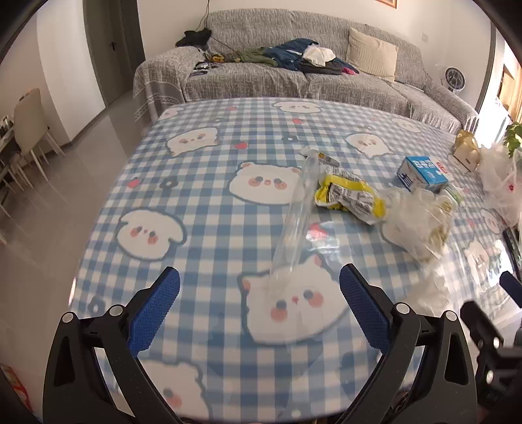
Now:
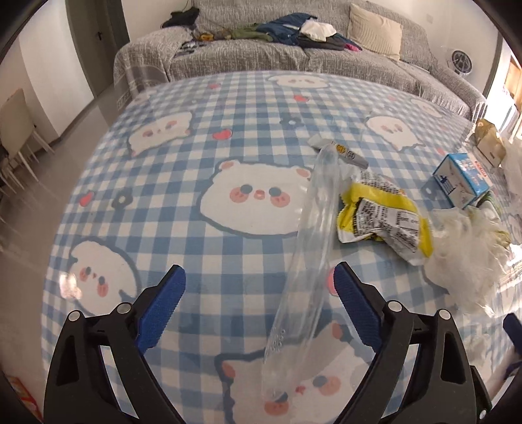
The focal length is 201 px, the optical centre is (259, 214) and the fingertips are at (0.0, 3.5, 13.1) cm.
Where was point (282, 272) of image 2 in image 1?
[281, 224]
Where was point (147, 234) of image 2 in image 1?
[191, 204]
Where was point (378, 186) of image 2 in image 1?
[344, 177]
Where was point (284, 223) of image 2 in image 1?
[282, 198]
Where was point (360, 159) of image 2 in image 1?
[335, 162]
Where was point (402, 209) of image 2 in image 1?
[361, 190]
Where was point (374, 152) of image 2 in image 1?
[348, 159]
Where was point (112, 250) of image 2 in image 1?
[162, 214]
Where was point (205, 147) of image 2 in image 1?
[229, 153]
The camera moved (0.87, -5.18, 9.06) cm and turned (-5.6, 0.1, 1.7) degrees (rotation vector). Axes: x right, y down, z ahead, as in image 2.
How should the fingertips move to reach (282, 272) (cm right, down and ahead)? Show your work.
In image 1: (281, 224)
Lens distortion: small
With the camera's turn undone = (281, 224) rotated by (5.6, -0.1, -1.7) degrees = (281, 204)
Shift in y = 204 − 272 = -68 px
Pixels from centre = 204 − 214 = -10 px
Depth = (focal length × move down − pixels from centre × move ahead) / shift = (201 × (-5.18) − (-10) × 9.06) / (-68) = (-1041.18 − (-90.6)) / (-68) = -950.58 / (-68) = 14.0 cm
Right of the camera ≈ 1.7 cm
Down from the camera ≈ 4.2 cm
From the fingertips = (right, down, depth) − fingertips = (1.7, 4.2, 14.0) − (0.0, 3.5, 13.1) = (1.7, 0.7, 0.9) cm
Would the fingertips close on that exact spot? maybe
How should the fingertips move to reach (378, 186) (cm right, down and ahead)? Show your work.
In image 1: (344, 177)
Lens distortion: too large to triangulate
Depth ≈ 14.6 cm
Right of the camera ≈ 10.0 cm
Down from the camera ≈ -2.3 cm
From the fingertips = (right, down, depth) − fingertips = (10.0, -2.3, 14.6) − (0.0, 3.5, 13.1) = (10.0, -5.8, 1.5) cm
Would the fingertips close on that exact spot? no
